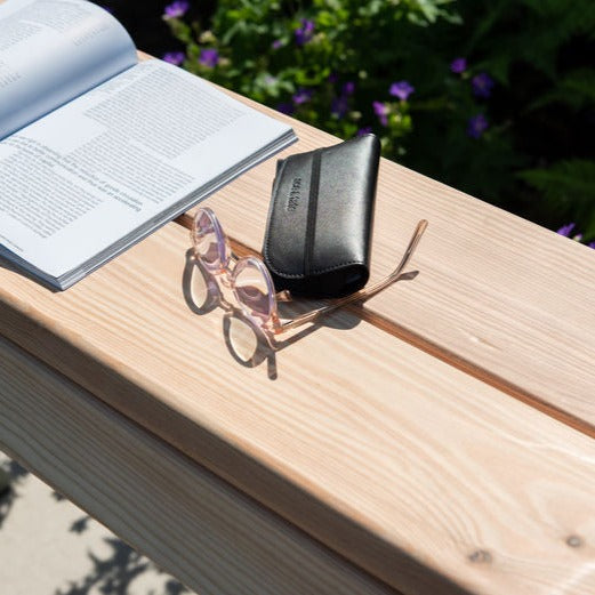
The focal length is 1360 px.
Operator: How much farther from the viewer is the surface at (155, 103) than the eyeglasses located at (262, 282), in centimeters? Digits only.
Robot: 18.5
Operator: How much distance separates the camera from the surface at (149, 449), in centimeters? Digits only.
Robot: 101.3
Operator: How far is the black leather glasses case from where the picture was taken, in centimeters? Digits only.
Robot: 102.4
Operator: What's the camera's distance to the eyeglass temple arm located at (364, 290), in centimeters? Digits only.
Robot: 102.3
